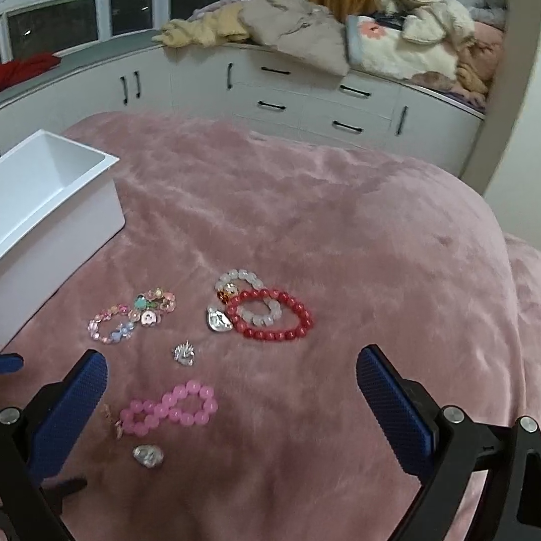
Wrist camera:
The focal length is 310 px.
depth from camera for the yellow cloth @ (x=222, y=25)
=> 105 centimetres from the camera.
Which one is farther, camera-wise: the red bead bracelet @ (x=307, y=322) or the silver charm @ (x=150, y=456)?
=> The red bead bracelet is more distant.
